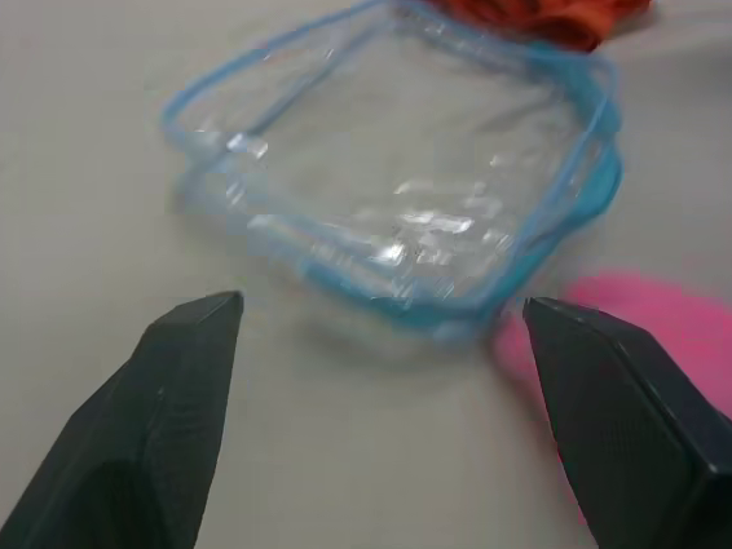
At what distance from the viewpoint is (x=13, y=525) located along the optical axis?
2.09 inches

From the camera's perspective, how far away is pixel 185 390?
6.7 centimetres

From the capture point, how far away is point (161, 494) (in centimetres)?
6.0

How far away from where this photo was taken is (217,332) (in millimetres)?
85

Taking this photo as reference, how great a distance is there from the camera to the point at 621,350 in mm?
72

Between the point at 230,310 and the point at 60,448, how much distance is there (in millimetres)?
40

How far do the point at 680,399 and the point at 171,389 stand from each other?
6.4cm

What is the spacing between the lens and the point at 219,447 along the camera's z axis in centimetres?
8.3

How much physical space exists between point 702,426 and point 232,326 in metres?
0.07

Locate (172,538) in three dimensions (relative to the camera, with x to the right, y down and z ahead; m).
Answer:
(-0.024, 0.033, 0.063)

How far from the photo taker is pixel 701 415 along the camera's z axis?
2.43 inches

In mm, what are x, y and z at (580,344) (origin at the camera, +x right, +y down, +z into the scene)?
(33, 11, 80)

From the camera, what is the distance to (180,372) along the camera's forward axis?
0.07m

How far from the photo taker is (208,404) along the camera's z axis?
0.250 feet

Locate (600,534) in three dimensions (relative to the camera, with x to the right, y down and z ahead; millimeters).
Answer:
(33, 36, 71)
